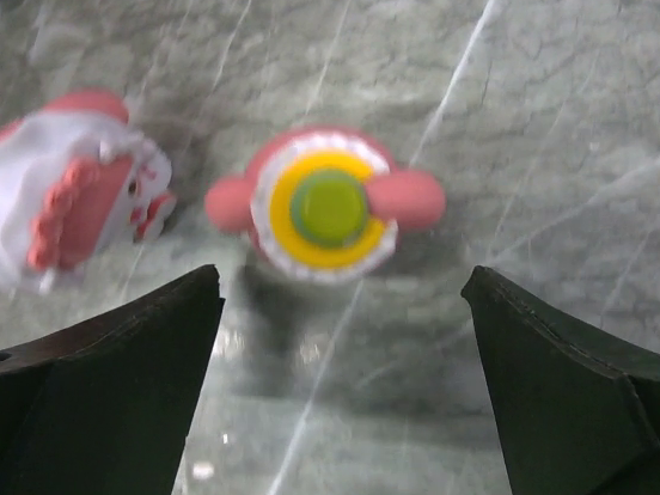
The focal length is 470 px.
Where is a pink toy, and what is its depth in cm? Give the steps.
Position in the image: (68, 181)
Edge pixels: (16, 121), (92, 253)
Span in the image = √((92 - 16)² + (253 - 121)²) = 152 px
Physical span ≈ 3.7 cm
Distance = focal length · physical span / span in the image = 470 · 3.7 / 152 = 11.4 cm
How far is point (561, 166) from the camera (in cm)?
14.7
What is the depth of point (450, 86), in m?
0.15
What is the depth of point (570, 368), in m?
0.08
